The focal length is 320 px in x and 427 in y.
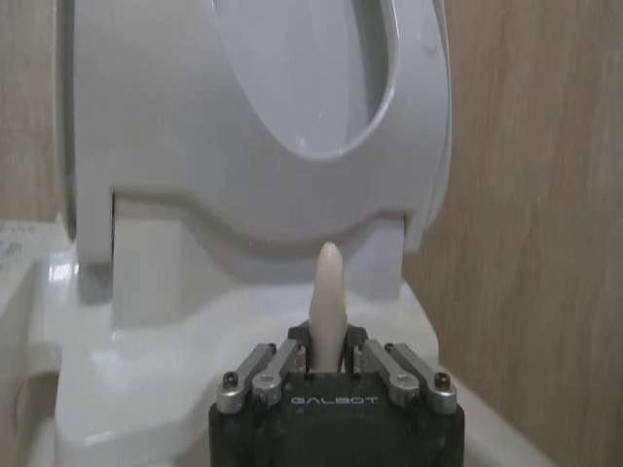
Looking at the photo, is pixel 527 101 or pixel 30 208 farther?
pixel 527 101

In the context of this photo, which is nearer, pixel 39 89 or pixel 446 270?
pixel 39 89

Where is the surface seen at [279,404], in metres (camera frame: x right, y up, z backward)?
(-0.013, -0.049, -0.123)

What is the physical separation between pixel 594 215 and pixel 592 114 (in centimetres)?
12.2

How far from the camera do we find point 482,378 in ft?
2.118

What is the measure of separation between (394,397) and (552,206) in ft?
1.907

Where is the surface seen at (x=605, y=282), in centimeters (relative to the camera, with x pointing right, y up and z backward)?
(45.5, -5.4, -48.7)

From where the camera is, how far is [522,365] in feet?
1.914

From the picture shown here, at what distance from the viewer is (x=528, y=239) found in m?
0.581

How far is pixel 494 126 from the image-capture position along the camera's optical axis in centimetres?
63.8

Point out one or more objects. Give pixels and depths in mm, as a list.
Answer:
- toilet brush [326, 303]: 186 mm

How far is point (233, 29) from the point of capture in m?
0.312

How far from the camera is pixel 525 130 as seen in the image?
589 millimetres

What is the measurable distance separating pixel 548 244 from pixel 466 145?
0.224 metres

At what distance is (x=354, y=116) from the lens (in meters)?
0.369

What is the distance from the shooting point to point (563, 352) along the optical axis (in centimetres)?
53.0

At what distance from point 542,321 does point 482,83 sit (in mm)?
374

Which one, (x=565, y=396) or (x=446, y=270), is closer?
(x=565, y=396)
